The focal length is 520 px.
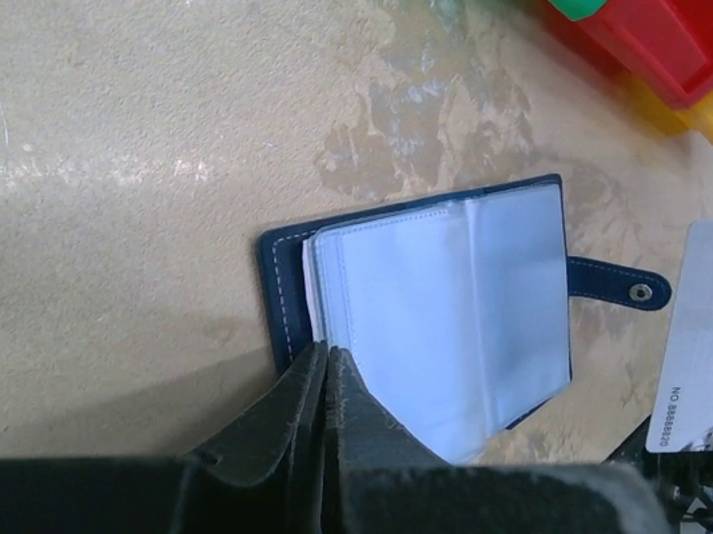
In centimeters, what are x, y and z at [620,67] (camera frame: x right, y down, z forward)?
(15.3, -11.5, 29.9)

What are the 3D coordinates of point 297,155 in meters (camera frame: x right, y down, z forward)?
(-0.018, -0.033, 0.154)

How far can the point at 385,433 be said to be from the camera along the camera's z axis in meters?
0.086

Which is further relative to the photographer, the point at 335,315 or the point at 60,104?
the point at 335,315

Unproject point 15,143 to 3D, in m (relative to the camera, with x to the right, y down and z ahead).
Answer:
(-0.071, -0.026, 0.108)

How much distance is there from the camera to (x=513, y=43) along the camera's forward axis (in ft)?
0.743

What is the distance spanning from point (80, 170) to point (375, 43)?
0.104m

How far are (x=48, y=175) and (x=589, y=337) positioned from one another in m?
0.270

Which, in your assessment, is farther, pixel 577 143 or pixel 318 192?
pixel 577 143

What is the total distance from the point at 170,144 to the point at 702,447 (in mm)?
197

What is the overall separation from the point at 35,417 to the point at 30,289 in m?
0.028

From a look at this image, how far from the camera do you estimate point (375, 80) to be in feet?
0.570

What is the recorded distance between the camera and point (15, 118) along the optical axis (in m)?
0.107

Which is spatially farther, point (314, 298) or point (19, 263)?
point (314, 298)

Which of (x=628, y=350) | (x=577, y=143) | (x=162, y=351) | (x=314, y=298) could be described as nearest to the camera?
(x=162, y=351)

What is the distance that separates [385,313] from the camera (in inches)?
6.55

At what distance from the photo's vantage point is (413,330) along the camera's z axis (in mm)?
175

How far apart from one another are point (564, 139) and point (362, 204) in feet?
0.463

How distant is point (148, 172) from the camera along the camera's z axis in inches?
4.95

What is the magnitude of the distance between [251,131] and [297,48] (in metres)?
0.030

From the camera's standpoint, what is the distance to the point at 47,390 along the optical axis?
113 millimetres

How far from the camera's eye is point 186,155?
0.432 feet

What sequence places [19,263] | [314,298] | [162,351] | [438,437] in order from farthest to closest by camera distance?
[438,437], [314,298], [162,351], [19,263]
